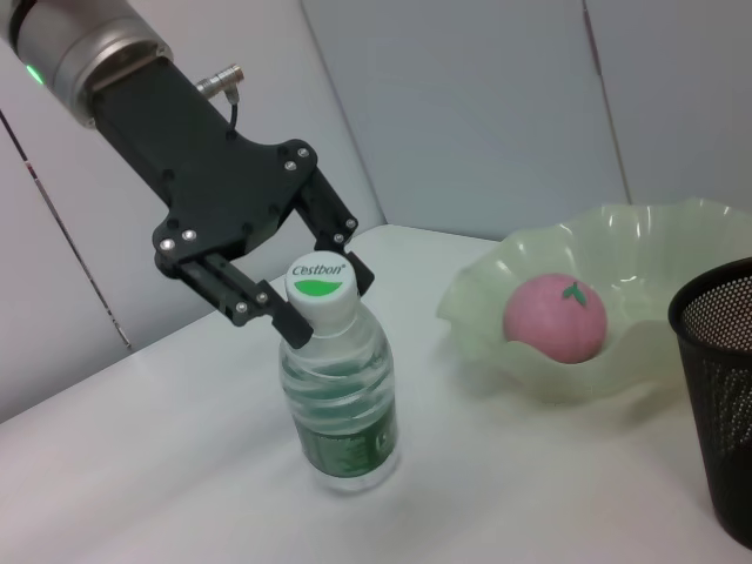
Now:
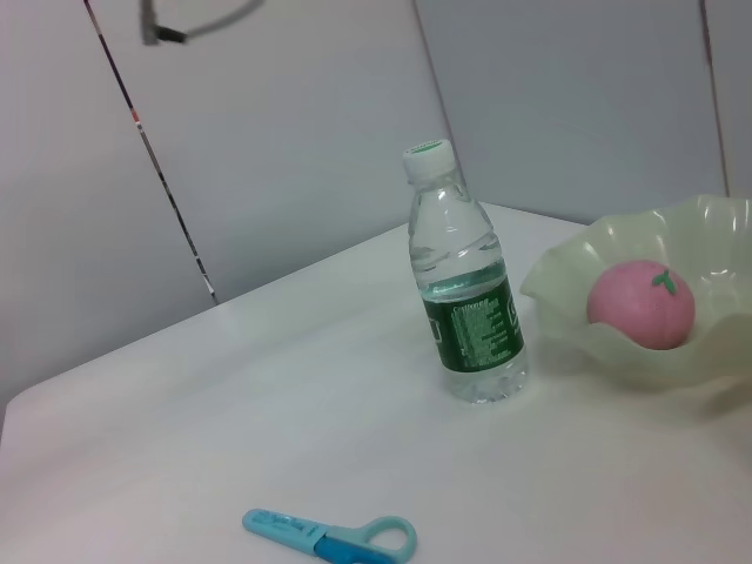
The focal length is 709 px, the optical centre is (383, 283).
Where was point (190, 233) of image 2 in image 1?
[95, 280]
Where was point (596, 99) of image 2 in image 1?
[496, 117]
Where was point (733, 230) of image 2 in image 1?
[638, 236]
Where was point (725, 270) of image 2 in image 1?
[634, 277]
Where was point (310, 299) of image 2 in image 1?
[227, 338]
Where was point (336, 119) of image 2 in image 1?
hidden
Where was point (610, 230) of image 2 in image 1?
[520, 246]
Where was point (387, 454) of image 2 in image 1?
[310, 498]
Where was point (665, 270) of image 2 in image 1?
[574, 282]
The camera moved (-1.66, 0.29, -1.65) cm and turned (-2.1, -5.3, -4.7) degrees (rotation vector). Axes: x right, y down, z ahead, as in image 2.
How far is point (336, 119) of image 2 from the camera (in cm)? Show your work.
Same point in image 1: hidden, so can't triangulate
Depth by eye ≈ 86.7 cm
